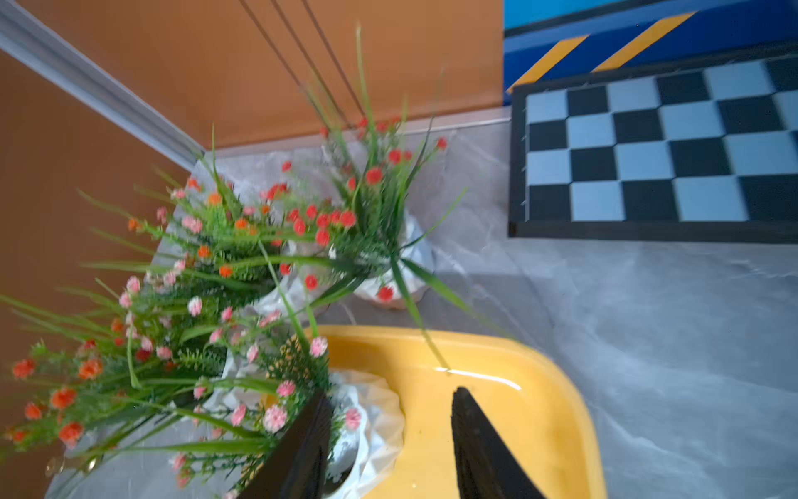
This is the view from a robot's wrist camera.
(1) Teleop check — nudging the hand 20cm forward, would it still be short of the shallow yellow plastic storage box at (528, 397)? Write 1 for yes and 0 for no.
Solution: 0
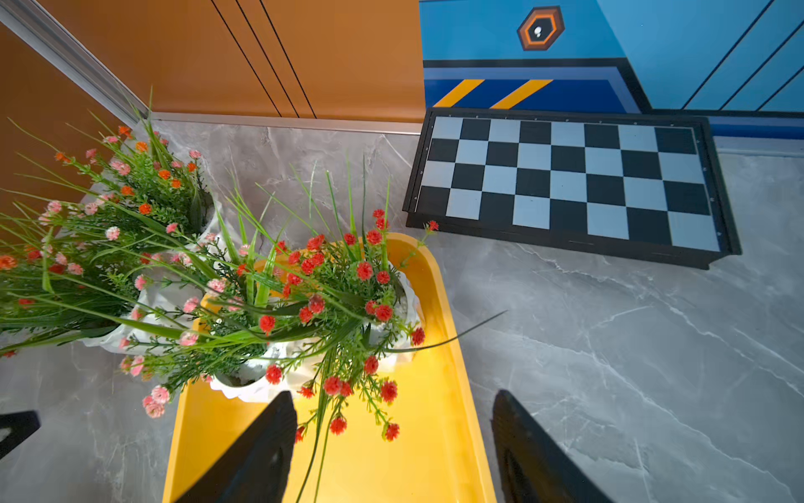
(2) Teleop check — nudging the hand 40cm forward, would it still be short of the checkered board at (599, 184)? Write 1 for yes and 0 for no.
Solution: 0
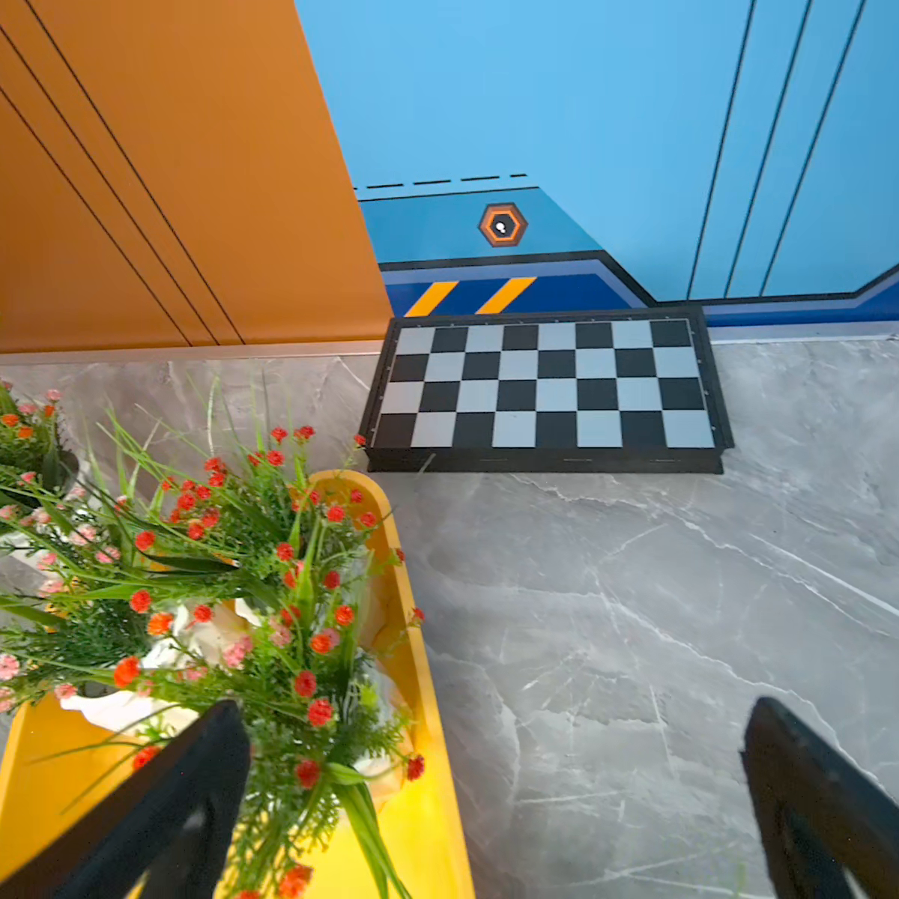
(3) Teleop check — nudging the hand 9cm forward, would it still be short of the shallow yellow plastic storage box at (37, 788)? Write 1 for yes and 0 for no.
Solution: 1
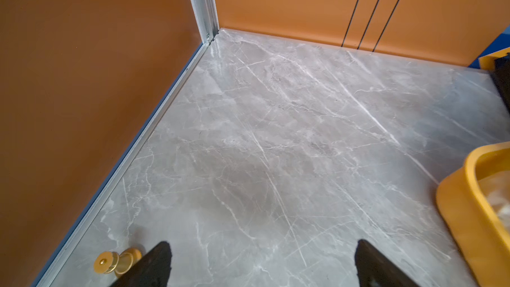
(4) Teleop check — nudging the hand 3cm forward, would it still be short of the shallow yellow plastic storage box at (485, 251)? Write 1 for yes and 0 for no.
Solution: 1
